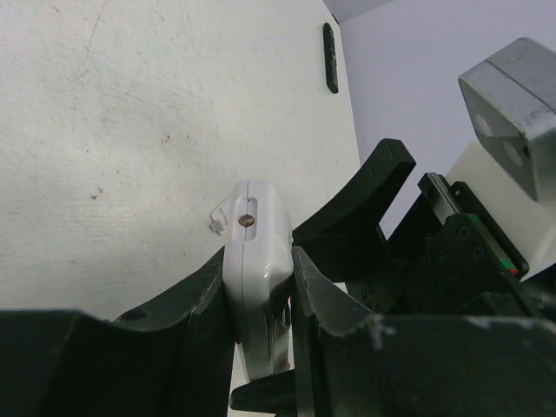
Q: is the surface at (381,213) behind the surface at (265,62) depth-wise
A: no
Q: Out of the surface at (334,19) and the surface at (321,94), which one is the farther away?
A: surface at (334,19)
Q: Please compare the surface at (19,261) and the surface at (129,174) and say which is nearer to the camera.
A: surface at (19,261)
Q: So how far away from us is the surface at (62,102) in this picture? Answer in cm.
A: 19.8
Q: How far is the surface at (321,94) to the surface at (381,213)? Answer in cm.
A: 51.6
Q: What is the distance between the surface at (19,261) and the surface at (334,19), measured point to point? Answer in cm.
A: 85.4
